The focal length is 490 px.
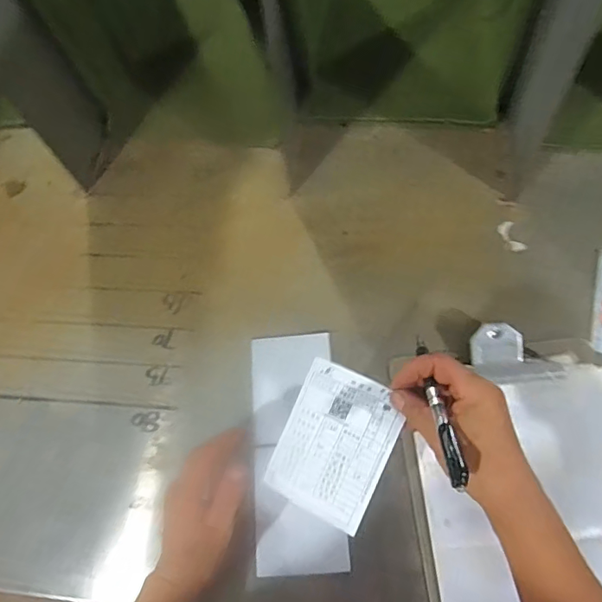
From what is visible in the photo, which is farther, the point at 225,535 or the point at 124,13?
the point at 124,13

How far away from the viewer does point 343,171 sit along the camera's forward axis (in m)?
0.682

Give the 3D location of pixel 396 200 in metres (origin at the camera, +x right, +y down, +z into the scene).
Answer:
(0.129, -0.136, 0.655)

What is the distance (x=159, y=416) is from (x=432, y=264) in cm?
38.0

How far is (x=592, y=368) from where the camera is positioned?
530mm

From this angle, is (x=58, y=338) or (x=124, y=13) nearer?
(x=58, y=338)

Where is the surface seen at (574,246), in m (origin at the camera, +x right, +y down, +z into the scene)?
(0.343, -0.069, 0.610)

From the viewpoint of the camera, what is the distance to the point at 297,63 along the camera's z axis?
0.651 m

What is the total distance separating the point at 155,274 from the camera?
0.639m

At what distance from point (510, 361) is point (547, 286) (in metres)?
0.123

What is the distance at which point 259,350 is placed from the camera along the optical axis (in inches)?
22.95

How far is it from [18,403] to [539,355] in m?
0.604

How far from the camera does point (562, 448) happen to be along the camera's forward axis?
0.507 meters

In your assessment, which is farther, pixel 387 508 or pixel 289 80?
pixel 289 80

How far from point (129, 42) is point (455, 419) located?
77.7 centimetres

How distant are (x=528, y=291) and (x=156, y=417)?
0.466 meters

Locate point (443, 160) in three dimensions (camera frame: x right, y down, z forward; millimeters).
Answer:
(195, -193, 668)

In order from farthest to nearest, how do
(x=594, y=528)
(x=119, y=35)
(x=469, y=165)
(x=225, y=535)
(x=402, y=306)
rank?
(x=119, y=35)
(x=469, y=165)
(x=402, y=306)
(x=594, y=528)
(x=225, y=535)

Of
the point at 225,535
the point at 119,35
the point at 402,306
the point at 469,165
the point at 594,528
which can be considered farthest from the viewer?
the point at 119,35

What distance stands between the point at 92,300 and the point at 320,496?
0.395 m

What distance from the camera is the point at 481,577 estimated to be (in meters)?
0.454

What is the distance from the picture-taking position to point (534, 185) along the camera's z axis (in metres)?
0.644

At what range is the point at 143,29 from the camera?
0.821 m
